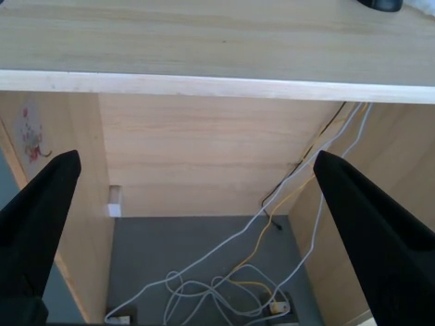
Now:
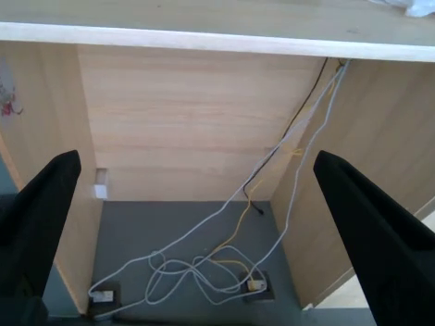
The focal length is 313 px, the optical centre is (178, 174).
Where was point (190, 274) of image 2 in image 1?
[209, 296]
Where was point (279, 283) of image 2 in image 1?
[302, 305]
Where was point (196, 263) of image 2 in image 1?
[215, 284]
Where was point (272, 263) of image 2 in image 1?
[294, 283]
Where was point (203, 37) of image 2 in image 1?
[295, 87]
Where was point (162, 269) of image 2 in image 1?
[180, 291]
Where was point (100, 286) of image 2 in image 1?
[116, 312]
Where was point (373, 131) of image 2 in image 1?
[416, 153]
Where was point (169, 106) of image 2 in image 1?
[190, 123]
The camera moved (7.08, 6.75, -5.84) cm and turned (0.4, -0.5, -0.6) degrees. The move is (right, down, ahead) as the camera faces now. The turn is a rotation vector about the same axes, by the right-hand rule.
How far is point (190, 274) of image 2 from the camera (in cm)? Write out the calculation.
Match in image 1: (209, 296)
Lens distortion: small
Corrected for the turn = (209, 296) rotated by (-0.4, 0.5, 0.6) degrees = (211, 299)
Shift in y = 299 - 274 = 25 px
Pixels from centre = 299 - 174 = 125 px
Depth = (focal length * move down - pixels from centre * move ahead) / shift = (313 * 6.75 - 125 * (-5.84)) / 25 = (2112.75 - (-730)) / 25 = 2842.75 / 25 = 113.7 cm
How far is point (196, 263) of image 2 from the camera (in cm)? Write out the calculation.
Match in image 1: (215, 284)
Lens distortion: small
Corrected for the turn = (215, 284) rotated by (-0.4, 0.5, 0.6) degrees = (217, 287)
Shift in y = 287 - 263 = 24 px
Pixels from centre = 287 - 174 = 113 px
Depth = (focal length * move down - pixels from centre * move ahead) / shift = (313 * 6.75 - 113 * (-5.84)) / 24 = (2112.75 - (-659.92)) / 24 = 2772.67 / 24 = 115.5 cm
